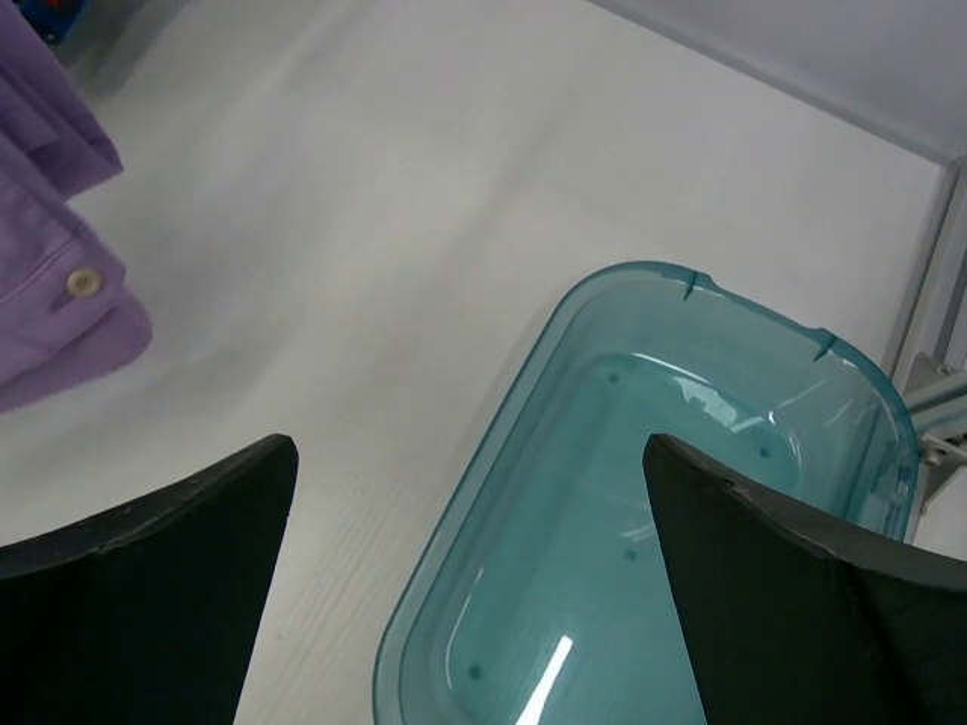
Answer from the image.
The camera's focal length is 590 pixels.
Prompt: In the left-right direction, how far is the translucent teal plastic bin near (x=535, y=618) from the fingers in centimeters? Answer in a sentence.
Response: The sideways correction needed to align the end effector with the translucent teal plastic bin is 4.0 cm to the right.

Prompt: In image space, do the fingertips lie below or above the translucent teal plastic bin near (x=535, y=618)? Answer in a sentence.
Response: The fingertips appear above the translucent teal plastic bin near (x=535, y=618) in the photo.

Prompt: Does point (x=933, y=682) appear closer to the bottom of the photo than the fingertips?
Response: Yes.

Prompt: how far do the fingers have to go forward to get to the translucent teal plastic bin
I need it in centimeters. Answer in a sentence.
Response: The remaining forward travel before the fingers are even with the translucent teal plastic bin is 4.9 cm.

